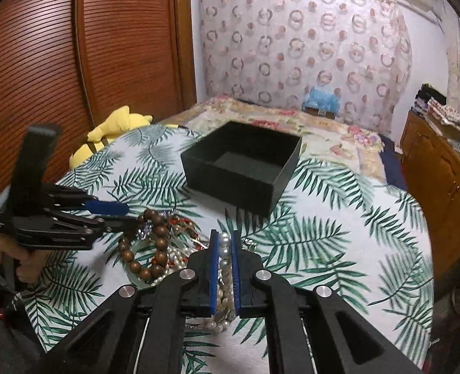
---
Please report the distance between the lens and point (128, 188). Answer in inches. Estimated at 11.2 inches.
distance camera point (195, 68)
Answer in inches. Close to 82.3 inches.
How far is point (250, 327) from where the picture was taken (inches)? 5.5 inches from the camera.
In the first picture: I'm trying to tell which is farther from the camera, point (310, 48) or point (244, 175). Point (310, 48).
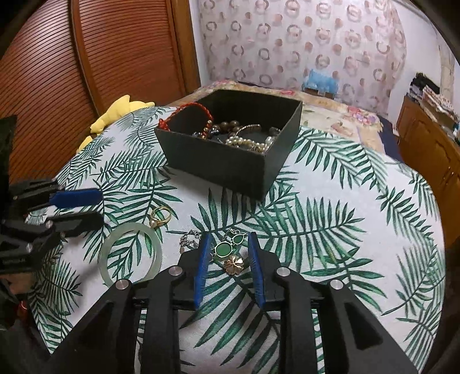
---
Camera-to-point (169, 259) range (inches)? It's 5.4 inches away.
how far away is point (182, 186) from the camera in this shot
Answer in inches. Close to 7.5 inches.
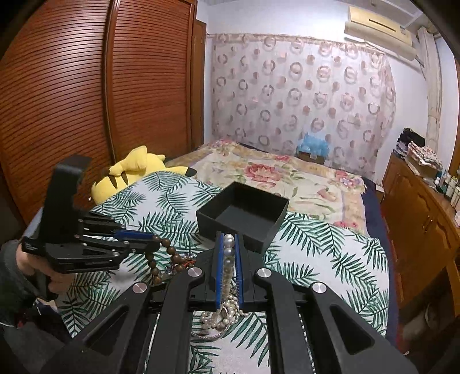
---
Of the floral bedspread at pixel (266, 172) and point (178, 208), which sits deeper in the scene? The floral bedspread at pixel (266, 172) is farther.
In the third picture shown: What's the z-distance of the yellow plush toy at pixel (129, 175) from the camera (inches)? 28.2 inches from the camera.
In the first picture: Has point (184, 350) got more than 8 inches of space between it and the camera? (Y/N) N
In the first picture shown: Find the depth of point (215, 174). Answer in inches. 9.0 inches.
